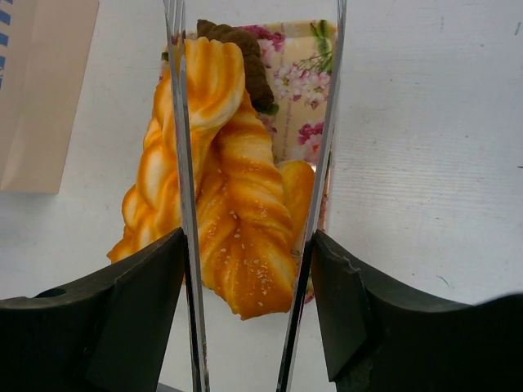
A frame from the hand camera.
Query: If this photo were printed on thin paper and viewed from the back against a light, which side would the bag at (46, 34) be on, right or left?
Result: right
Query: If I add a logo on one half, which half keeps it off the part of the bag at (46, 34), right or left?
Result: right
